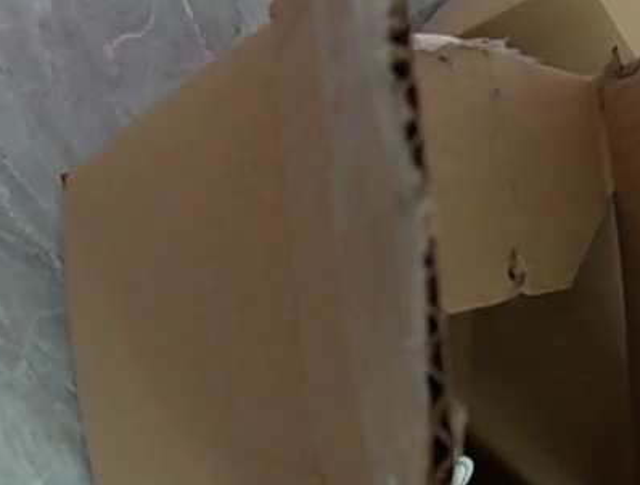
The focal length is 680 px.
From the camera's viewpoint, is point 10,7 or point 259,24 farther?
point 259,24

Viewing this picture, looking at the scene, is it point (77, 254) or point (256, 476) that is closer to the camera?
point (256, 476)

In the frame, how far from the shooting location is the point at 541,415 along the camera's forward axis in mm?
221

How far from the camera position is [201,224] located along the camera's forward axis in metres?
0.175

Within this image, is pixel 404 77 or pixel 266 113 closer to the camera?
pixel 404 77

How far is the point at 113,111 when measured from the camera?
306mm

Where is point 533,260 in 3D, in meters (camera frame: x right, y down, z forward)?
(0.056, 0.004, 0.174)

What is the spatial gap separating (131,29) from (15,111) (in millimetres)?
74

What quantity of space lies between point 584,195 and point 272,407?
0.108 meters

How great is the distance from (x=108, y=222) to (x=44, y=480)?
11.6 centimetres

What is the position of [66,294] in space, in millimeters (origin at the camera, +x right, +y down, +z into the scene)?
(-107, 19, 267)

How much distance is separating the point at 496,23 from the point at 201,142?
193 millimetres

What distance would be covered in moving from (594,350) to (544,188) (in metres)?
0.060

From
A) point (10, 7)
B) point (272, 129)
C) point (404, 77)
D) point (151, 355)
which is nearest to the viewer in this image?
point (404, 77)

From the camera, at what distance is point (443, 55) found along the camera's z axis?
0.543 feet

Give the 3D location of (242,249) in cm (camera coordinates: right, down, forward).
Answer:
(-1.8, 0.2, 15.9)

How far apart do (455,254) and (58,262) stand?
189 millimetres

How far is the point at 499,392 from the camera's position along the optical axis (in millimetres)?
236

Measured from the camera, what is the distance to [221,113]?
0.168 meters

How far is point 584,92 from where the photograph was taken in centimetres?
19.0

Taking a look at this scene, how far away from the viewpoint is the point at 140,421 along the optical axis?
0.696 feet

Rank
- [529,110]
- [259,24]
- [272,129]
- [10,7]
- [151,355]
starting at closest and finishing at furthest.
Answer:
1. [272,129]
2. [529,110]
3. [151,355]
4. [10,7]
5. [259,24]

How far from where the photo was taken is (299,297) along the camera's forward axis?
0.462 ft
